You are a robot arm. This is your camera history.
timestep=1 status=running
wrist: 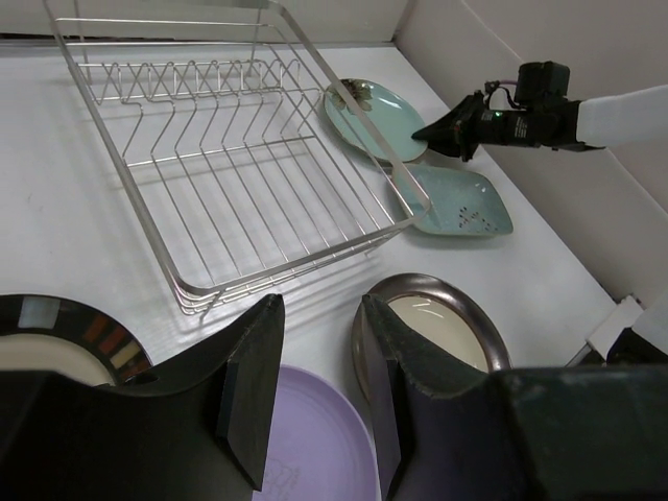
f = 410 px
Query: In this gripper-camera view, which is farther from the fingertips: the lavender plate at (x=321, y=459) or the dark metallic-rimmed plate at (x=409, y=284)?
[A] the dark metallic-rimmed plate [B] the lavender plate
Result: A
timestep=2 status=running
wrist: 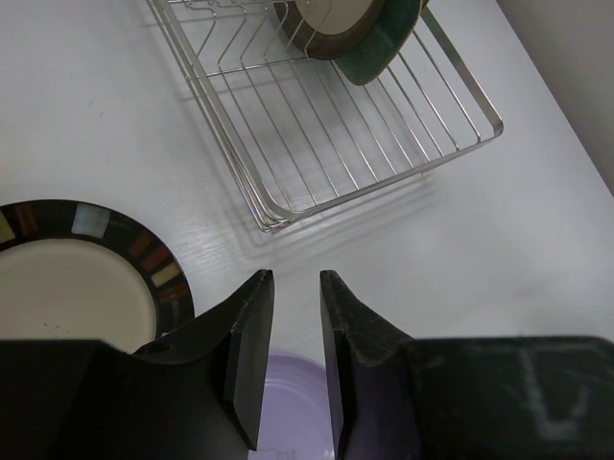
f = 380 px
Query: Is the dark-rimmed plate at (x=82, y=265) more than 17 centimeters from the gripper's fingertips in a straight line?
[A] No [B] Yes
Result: B
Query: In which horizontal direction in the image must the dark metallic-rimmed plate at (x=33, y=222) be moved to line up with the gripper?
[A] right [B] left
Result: A
